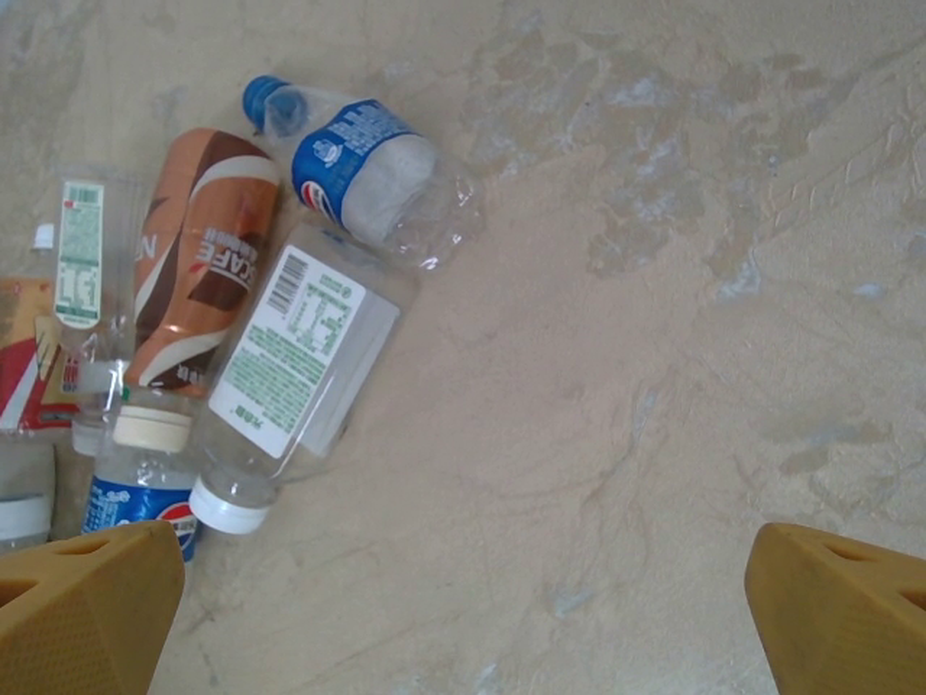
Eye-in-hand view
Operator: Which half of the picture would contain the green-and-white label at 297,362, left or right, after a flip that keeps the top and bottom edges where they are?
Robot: right
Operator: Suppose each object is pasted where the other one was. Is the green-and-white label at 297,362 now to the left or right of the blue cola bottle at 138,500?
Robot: left
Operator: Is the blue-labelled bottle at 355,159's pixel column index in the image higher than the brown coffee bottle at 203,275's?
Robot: yes
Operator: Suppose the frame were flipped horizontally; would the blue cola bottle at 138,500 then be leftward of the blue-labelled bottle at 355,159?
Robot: no
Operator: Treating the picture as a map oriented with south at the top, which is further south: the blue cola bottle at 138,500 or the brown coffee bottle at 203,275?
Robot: the brown coffee bottle
